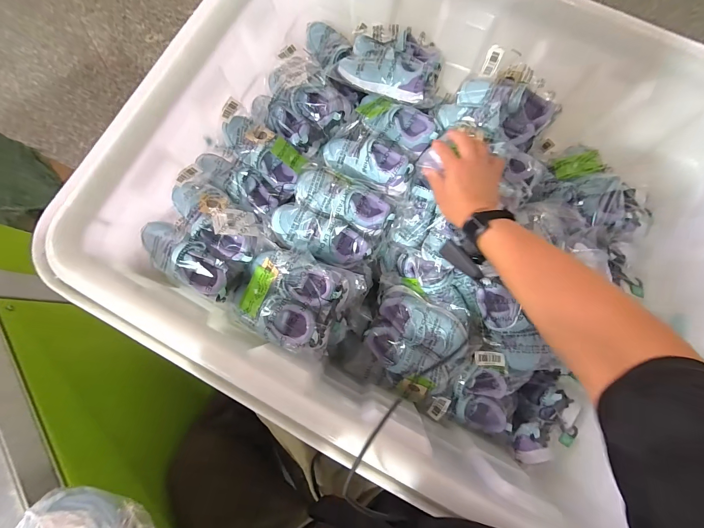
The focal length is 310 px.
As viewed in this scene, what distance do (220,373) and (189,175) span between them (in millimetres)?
354

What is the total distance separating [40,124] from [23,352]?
1.34m

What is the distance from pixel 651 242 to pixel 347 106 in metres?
0.66

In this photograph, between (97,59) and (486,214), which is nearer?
(486,214)

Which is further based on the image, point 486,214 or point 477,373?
point 477,373

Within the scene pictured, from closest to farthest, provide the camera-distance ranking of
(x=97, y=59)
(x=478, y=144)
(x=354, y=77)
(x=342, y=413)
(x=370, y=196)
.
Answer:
(x=342, y=413)
(x=478, y=144)
(x=370, y=196)
(x=354, y=77)
(x=97, y=59)

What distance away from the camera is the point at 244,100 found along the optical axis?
2.034 ft

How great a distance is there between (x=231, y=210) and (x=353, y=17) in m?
0.49

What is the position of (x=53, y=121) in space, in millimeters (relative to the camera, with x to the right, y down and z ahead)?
(-1193, -568, 1221)

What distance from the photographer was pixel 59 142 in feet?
3.93

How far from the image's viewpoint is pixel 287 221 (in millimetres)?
529

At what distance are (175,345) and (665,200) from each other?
912 mm

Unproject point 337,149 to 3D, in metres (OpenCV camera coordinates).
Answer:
(-0.028, -0.218, 0.585)

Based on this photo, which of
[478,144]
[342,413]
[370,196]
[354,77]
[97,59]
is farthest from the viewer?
[97,59]

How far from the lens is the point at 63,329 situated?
490mm

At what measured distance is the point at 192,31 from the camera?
491 millimetres

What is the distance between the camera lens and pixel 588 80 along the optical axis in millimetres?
541

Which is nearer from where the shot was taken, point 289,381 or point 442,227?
point 289,381

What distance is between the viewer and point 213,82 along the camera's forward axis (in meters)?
0.54

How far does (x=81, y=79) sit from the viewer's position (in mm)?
1294

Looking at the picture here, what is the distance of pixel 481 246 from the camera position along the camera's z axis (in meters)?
0.40

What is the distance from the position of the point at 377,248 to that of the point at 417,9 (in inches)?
18.03

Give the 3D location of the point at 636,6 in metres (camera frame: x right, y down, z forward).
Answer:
(1.158, -1.049, 1.245)
